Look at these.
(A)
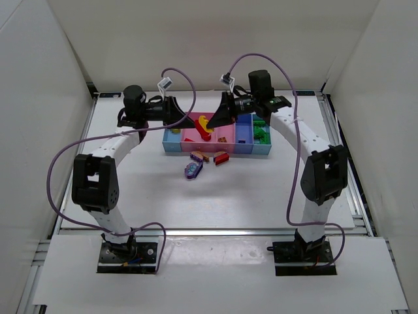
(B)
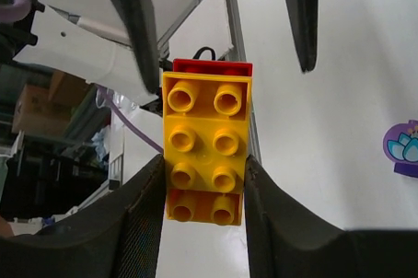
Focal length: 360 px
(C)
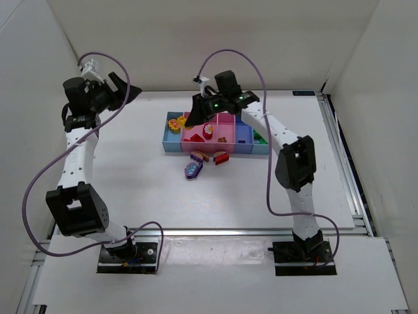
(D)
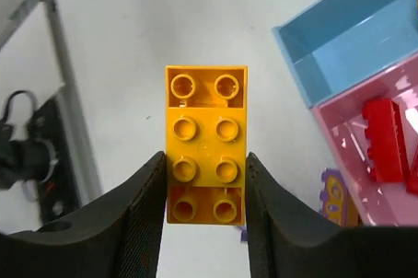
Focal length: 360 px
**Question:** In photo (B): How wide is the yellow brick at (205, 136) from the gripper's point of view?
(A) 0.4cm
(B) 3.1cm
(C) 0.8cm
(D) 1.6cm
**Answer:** (B)

